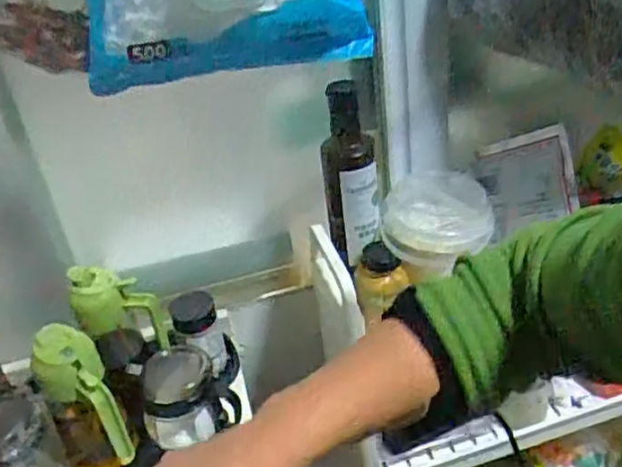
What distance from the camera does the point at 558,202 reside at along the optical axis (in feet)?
2.316

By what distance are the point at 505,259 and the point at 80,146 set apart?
1.610ft

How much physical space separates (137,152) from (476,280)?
0.460 metres

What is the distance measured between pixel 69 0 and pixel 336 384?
0.433 meters

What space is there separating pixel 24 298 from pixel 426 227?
1.729 ft

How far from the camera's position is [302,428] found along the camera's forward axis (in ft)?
1.373

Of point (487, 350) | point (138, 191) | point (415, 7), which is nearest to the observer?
point (487, 350)

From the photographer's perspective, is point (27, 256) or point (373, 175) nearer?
point (373, 175)

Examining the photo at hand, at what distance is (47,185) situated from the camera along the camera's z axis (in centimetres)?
78.7

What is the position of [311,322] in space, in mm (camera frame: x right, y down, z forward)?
(1, 125, 969)

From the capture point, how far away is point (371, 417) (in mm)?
421

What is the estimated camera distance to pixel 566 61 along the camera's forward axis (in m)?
0.687

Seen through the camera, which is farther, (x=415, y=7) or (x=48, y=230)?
(x=48, y=230)

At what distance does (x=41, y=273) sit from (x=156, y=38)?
0.418m

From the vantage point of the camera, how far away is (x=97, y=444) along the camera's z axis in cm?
71.8

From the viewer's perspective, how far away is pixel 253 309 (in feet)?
2.974

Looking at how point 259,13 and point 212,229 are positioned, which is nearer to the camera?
point 259,13

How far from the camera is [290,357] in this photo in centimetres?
98.1

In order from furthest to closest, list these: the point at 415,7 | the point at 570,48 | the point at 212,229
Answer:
the point at 212,229 → the point at 415,7 → the point at 570,48

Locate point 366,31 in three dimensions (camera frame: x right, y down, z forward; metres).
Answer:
(0.056, -0.204, 0.691)

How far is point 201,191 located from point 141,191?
0.241 ft

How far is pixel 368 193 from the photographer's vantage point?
0.724 meters

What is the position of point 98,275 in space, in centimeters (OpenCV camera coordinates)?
(-23.2, 4.6, 75.2)
